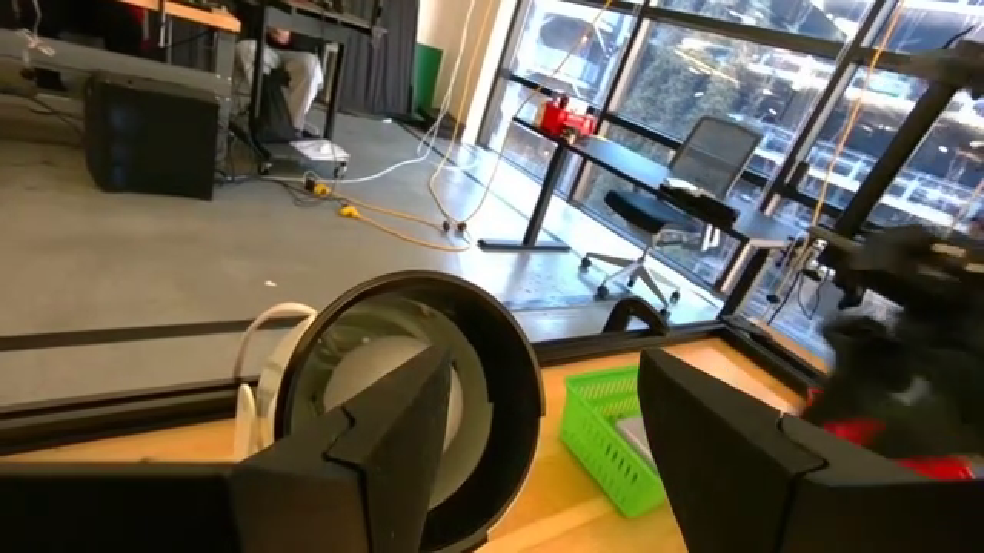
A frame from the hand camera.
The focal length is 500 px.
Where's the green basket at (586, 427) relative to the claw, left or right? Looks like right.
By how much should the gripper move forward to bring its tips level with the green basket? That'd be 23.4 cm.
you need to point at the green basket - up or down in your camera picture? Shift down, then it points at the green basket.
